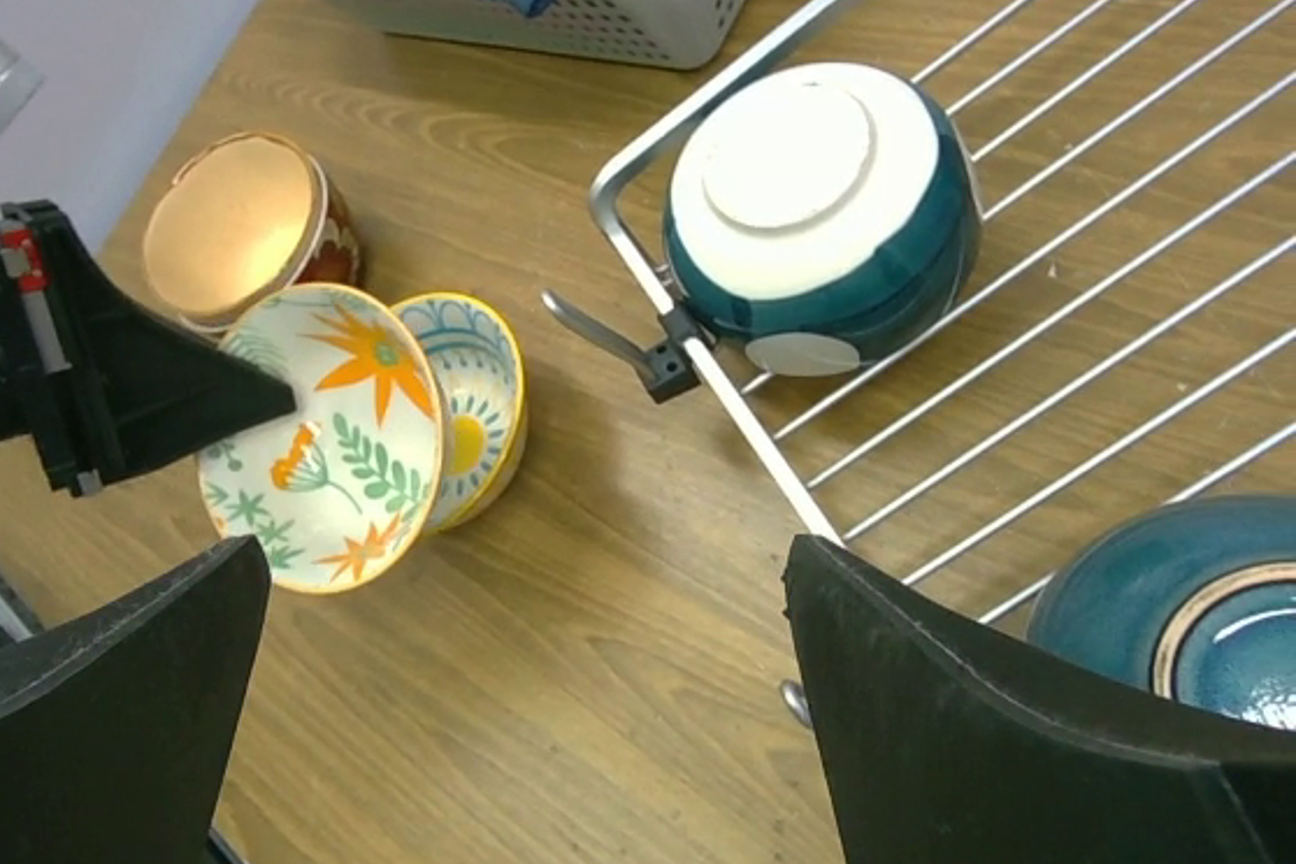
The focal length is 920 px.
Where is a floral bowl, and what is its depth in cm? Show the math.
Pixel: (333, 481)
Edge pixels: (297, 588), (353, 289)
Size in pixels = sqrt((353 - 297)**2 + (588 - 289)**2) = 304 px
Physical size ~ 12.1 cm
Depth = focal length * physical size / size in pixels = 920 * 12.1 / 304 = 36.6 cm
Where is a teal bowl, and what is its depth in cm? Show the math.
Pixel: (823, 212)
Edge pixels: (683, 289), (963, 149)
Size in pixels = sqrt((963 - 683)**2 + (289 - 149)**2) = 313 px
Physical size ~ 10.3 cm
Depth = focal length * physical size / size in pixels = 920 * 10.3 / 313 = 30.3 cm
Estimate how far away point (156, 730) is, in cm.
11.1
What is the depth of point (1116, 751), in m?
0.062
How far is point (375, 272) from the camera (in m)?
0.539
